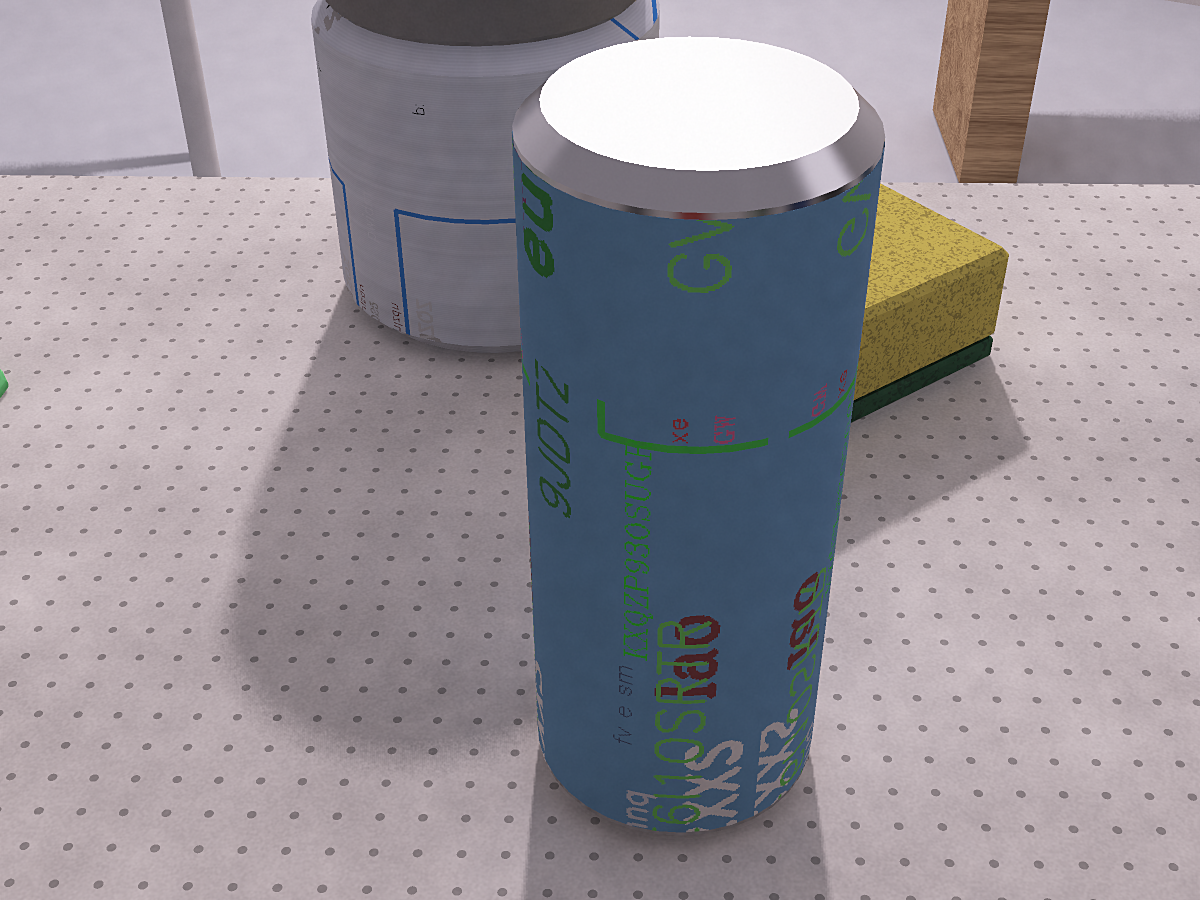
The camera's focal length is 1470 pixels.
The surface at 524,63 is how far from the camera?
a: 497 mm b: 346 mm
b
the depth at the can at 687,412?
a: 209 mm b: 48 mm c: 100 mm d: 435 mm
a
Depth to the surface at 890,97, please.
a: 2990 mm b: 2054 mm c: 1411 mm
b
